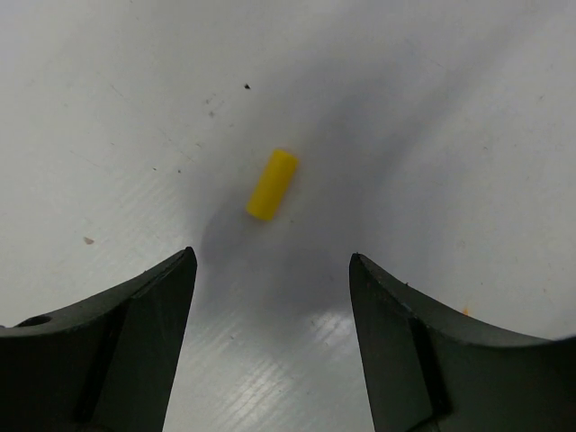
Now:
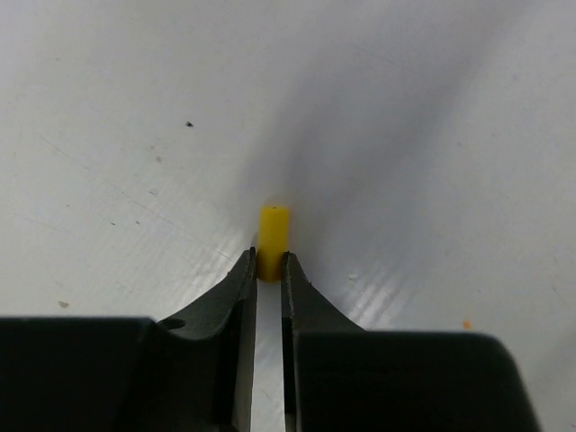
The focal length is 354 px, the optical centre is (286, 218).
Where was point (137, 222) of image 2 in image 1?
[178, 171]
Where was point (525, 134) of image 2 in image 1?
[541, 148]
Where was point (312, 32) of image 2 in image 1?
[373, 24]
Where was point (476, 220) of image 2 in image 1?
[488, 218]
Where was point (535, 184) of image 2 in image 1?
[543, 193]
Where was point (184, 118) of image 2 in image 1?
[243, 80]
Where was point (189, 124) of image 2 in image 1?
[247, 86]
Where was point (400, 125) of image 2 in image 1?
[437, 122]
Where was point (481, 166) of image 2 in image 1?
[500, 171]
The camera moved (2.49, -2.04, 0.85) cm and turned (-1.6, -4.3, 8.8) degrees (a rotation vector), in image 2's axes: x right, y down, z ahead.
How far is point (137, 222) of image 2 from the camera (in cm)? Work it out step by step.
In image 1: (178, 171)
Lens distortion: small
With the camera's turn undone = (178, 171) rotated by (1.6, 4.3, -8.8) degrees = (200, 177)
Parallax in x = 200 - 137 = 63 px
Pixels from centre = 200 - 286 = -86 px
Depth = (focal length * move right - pixels from centre * move ahead) / parallax = (354 * 2.49 - (-86) * 0.85) / 63 = (881.46 - (-73.1)) / 63 = 954.56 / 63 = 15.2 cm
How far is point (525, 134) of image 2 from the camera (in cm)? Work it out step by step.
In image 1: (541, 148)
Lens distortion: small
With the camera's turn undone = (541, 148) rotated by (1.6, 4.3, -8.8) degrees = (570, 90)
Parallax in x = 570 - 525 = 45 px
Pixels from centre = 570 - 286 = 284 px
Depth = (focal length * move right - pixels from centre * move ahead) / parallax = (354 * 2.49 - 284 * 0.85) / 45 = (881.46 - 241.4) / 45 = 640.06 / 45 = 14.2 cm
